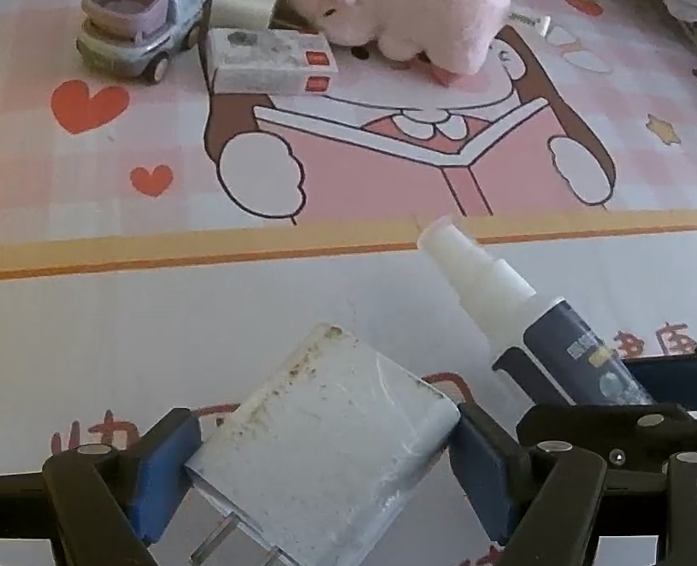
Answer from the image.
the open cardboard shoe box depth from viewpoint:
Can't see any open cardboard shoe box
the point at <67, 504> depth value:
80 mm
the white wall charger at pixel <327, 445> depth:
132 mm
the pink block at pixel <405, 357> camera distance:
Pink block not found
small flat box position in the image:
<272, 60>
small white block pixel:
<242, 4>
toy truck position in the image:
<135, 17>
measured depth of the point at <636, 488>:
89 mm
